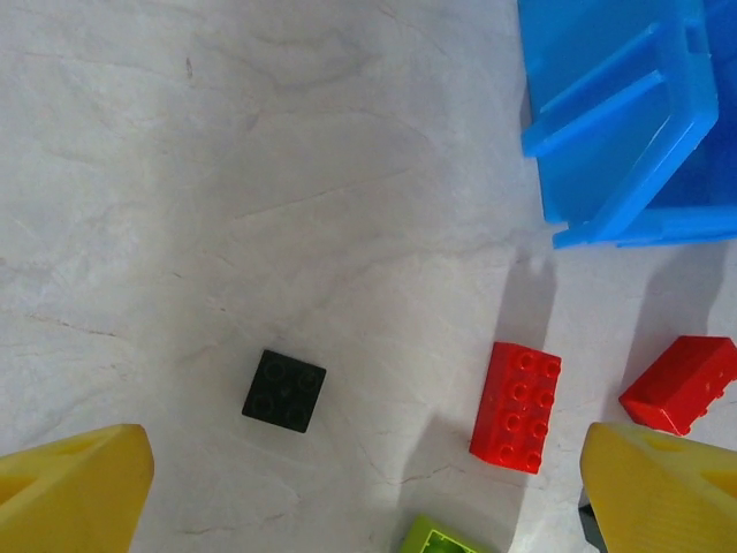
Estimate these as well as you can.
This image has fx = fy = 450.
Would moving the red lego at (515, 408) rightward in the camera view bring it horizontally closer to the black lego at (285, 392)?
no
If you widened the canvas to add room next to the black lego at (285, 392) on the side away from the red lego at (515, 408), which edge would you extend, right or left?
left
